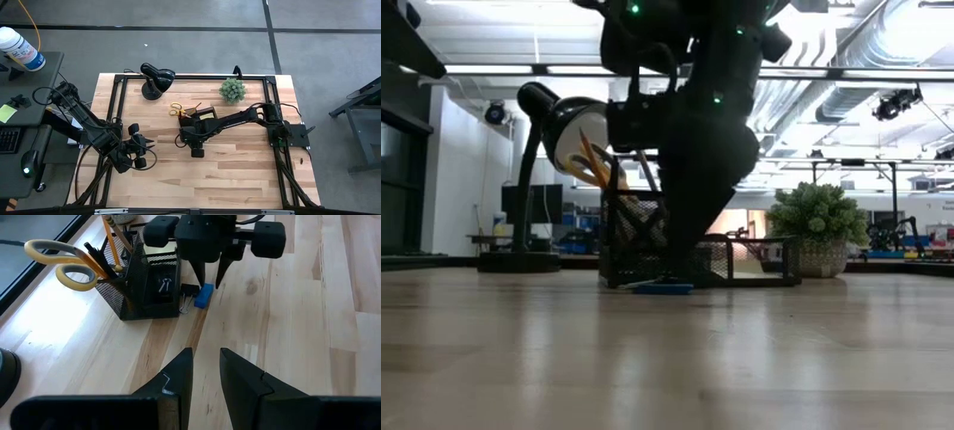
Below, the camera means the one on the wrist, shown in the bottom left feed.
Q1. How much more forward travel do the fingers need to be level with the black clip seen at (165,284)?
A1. approximately 26 cm

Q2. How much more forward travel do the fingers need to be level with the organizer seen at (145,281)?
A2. approximately 25 cm

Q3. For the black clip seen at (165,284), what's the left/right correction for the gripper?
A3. 6 cm to the left

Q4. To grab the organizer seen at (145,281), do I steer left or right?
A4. left

